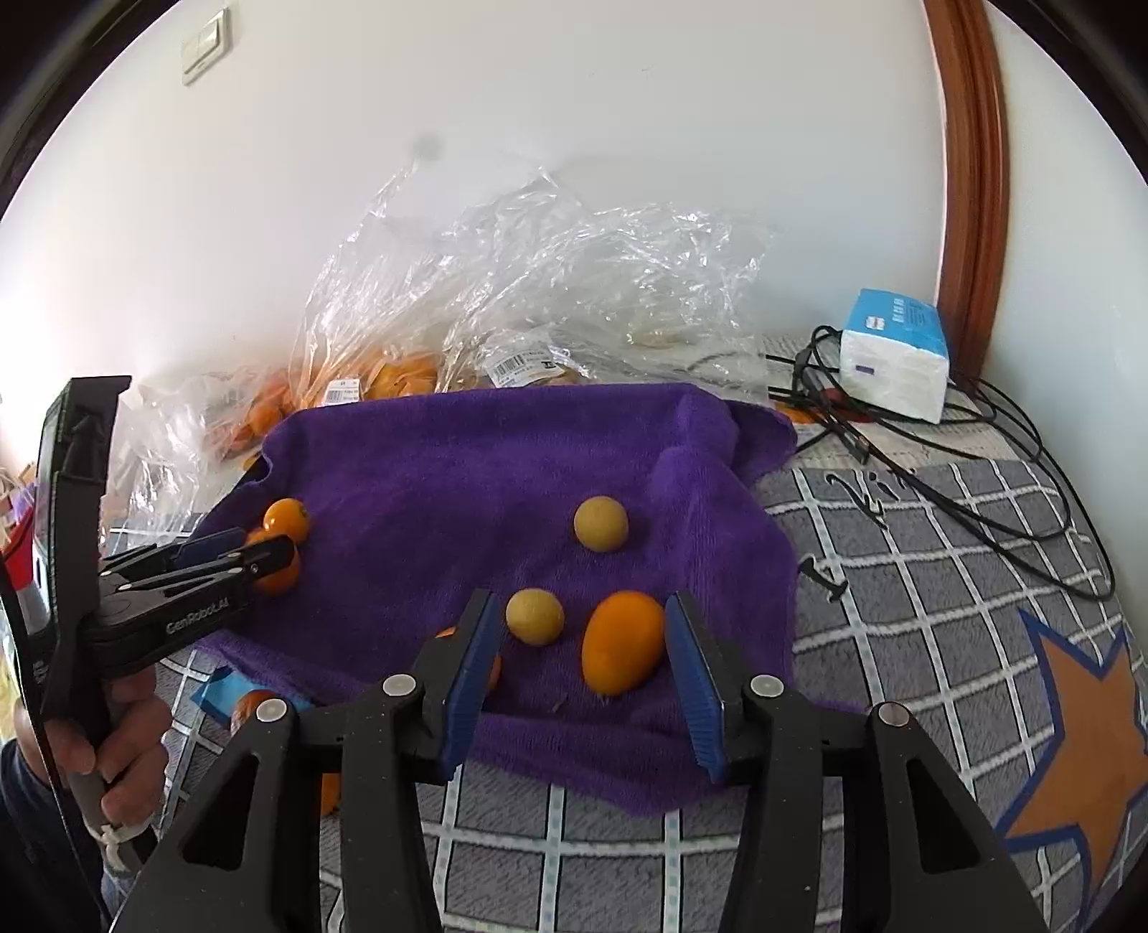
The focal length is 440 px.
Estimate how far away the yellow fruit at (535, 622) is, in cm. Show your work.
Actual size ~ 2.4 cm
Edge pixels: (535, 588), (535, 646)
Size in the image = 646 - 588 = 58 px
Depth = focal length * actual size / size in the image = 440 * 2.4 / 58 = 18.2 cm
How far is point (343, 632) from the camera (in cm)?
19.6
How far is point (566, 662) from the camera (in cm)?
17.5
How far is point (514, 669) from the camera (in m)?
0.175
